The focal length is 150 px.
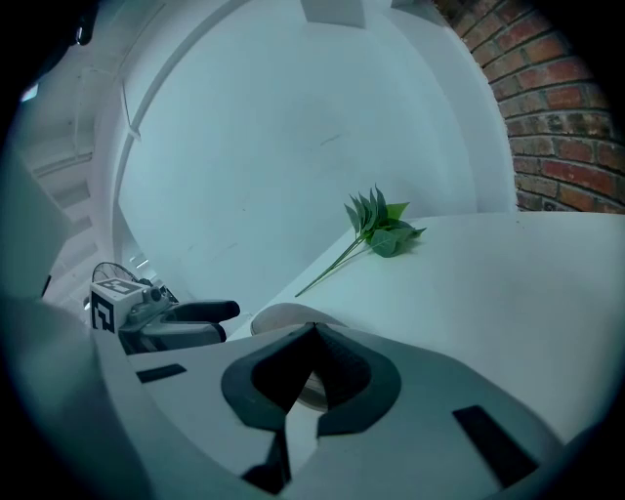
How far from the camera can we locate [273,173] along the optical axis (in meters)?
0.540

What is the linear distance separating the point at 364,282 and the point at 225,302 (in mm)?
225

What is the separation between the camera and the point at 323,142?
0.459 m

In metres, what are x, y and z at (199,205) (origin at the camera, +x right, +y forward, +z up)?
(-0.625, 0.667, 0.240)

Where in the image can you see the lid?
[278, 315]

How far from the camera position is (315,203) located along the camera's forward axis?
1.854 feet

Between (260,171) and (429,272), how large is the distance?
64.1 centimetres

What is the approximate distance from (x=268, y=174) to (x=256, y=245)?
0.345 meters

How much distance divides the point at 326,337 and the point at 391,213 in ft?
0.995

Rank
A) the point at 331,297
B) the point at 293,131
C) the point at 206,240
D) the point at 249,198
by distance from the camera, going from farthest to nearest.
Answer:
the point at 206,240
the point at 249,198
the point at 293,131
the point at 331,297

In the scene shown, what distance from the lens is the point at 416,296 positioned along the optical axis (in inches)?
6.67

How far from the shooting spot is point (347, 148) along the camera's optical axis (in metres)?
0.456

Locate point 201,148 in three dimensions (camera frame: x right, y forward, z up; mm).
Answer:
(-545, 525, 487)

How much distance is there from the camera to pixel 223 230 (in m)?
0.710

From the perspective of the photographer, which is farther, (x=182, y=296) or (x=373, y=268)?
(x=182, y=296)

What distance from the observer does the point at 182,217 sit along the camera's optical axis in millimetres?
725

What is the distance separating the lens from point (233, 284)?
884mm

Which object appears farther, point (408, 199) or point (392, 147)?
point (408, 199)
